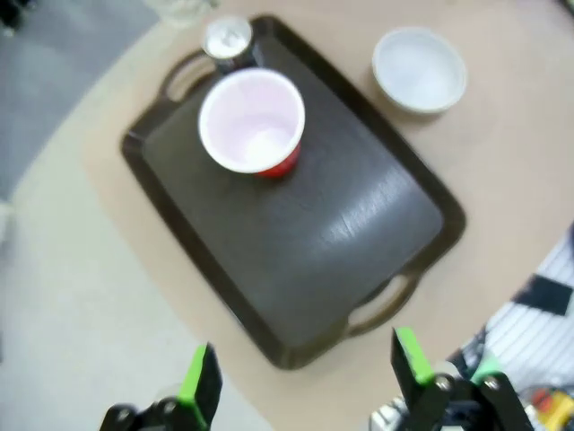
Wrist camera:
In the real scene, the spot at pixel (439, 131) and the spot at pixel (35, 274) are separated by 69.5 centimeters, point to point.
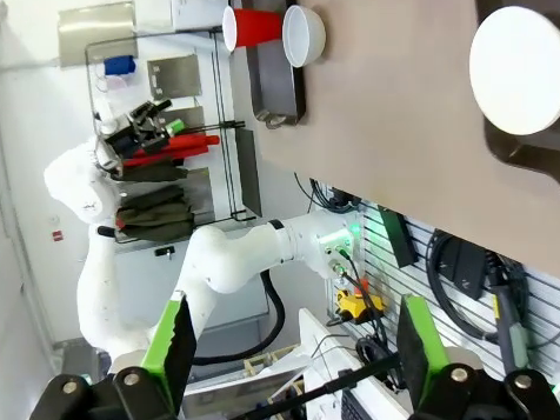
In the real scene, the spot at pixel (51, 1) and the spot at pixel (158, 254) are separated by 292.3 centimeters, point to point.
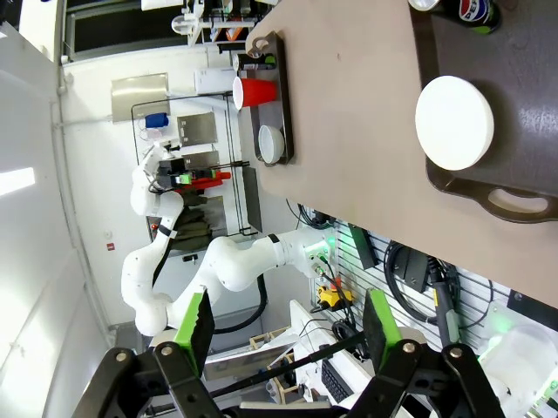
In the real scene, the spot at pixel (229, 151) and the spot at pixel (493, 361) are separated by 416.8 centimeters, point to point.
